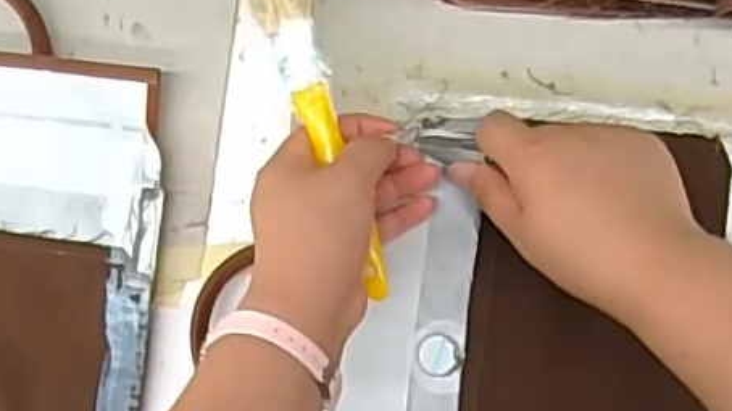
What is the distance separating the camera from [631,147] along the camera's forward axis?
407mm

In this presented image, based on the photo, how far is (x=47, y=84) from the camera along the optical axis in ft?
1.613

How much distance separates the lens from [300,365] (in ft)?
1.207

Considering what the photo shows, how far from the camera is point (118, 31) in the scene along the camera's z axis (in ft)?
1.635

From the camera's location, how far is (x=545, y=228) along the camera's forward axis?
1.328 feet

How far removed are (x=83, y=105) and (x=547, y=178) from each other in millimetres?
251

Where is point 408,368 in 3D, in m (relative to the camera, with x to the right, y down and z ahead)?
(0.022, 0.084, 0.467)

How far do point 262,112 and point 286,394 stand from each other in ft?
0.602

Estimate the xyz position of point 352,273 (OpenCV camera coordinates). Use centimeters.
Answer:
(-0.6, 3.0, 39.9)

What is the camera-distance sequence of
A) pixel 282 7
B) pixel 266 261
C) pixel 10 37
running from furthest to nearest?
pixel 10 37
pixel 282 7
pixel 266 261

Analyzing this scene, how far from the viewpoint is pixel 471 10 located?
47.5 cm

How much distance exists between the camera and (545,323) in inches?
18.10

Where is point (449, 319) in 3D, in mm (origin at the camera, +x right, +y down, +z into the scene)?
(43, 59, 467)

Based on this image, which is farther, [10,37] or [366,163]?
[10,37]

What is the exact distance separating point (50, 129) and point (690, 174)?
0.339 meters

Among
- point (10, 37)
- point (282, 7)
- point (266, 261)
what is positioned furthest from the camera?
point (10, 37)

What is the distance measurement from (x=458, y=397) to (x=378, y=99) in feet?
0.528

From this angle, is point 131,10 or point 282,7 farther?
point 131,10

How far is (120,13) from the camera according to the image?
0.498 metres

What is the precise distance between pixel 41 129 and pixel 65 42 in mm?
51

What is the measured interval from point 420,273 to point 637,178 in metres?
0.126

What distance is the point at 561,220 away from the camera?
1.313ft
